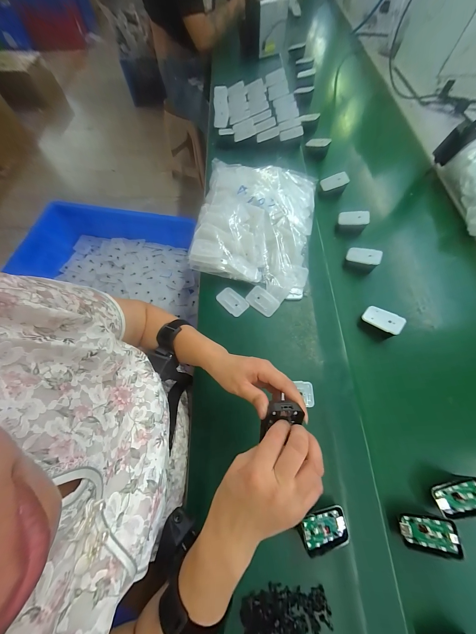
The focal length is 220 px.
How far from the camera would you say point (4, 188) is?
4.230 ft

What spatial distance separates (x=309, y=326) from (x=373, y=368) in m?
0.357

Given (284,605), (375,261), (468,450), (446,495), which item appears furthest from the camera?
(468,450)

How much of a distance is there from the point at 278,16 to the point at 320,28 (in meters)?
1.205

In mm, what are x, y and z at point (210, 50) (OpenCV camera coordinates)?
(-98, -964, 787)

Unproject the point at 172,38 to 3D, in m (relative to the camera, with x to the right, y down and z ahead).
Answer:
(-0.246, -1.056, 0.826)

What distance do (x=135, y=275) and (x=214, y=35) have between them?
0.810m

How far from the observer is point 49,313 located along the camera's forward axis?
0.184 metres

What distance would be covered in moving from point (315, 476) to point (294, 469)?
2.3cm

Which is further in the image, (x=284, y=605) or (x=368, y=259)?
(x=368, y=259)

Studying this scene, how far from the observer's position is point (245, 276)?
1.527 feet

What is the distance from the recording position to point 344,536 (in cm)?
30.7

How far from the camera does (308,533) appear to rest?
0.299 meters

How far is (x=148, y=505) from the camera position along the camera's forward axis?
0.216 metres

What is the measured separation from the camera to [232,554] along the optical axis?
19.7 cm

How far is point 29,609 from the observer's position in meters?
0.136

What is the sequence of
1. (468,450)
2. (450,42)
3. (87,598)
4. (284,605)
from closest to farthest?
(87,598) → (284,605) → (468,450) → (450,42)

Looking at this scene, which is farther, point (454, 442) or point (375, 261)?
point (454, 442)

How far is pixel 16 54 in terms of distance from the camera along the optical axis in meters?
1.235

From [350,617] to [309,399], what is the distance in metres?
0.271

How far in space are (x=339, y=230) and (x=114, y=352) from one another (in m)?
0.563

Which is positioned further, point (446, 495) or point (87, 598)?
point (446, 495)

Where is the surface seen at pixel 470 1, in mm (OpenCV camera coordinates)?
(583, -795, 549)
